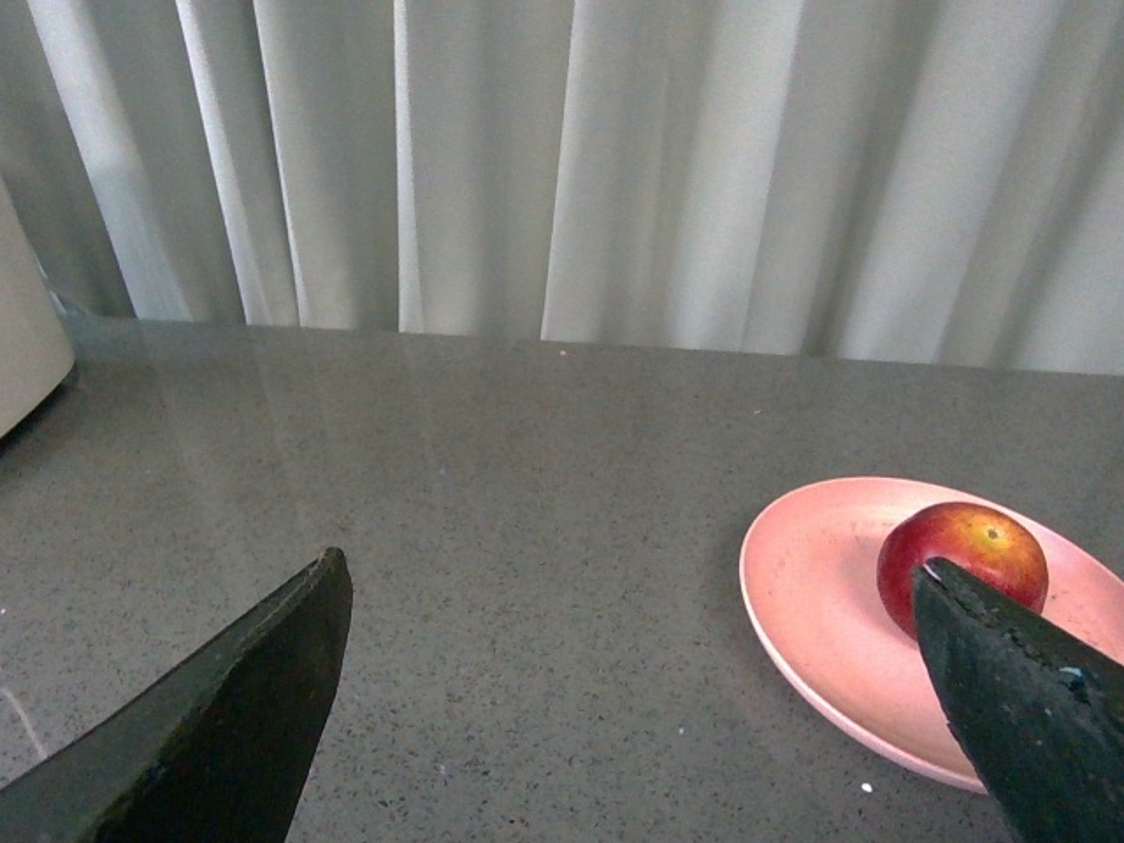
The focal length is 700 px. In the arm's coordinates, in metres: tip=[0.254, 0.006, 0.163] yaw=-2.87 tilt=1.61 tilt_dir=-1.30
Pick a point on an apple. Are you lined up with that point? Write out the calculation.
Apple: at (958, 547)
Where the gripper would land if lowered straight down: below the picture
Offset right in the picture ≈ 0.205 m
Offset up in the picture ≈ 0.213 m
Picture right, in the arm's axes = (cos(yaw), sin(yaw)) = (cos(-2.87), sin(-2.87)) = (-0.963, -0.268)
Picture up, in the arm's axes = (-sin(yaw), cos(yaw)) = (0.268, -0.963)
Move = offset right × picture right + offset up × picture up = 0.205 × (-0.963, -0.268) + 0.213 × (0.268, -0.963) = (-0.140, -0.260) m
Goal = tip + move = (0.254, 0.006) + (-0.140, -0.260) = (0.114, -0.254) m
Distance to move = √((-0.140)² + (-0.260)²) = 0.295 m
Lined up (within 0.02 m)? 0.295 ≥ 0.02, so no
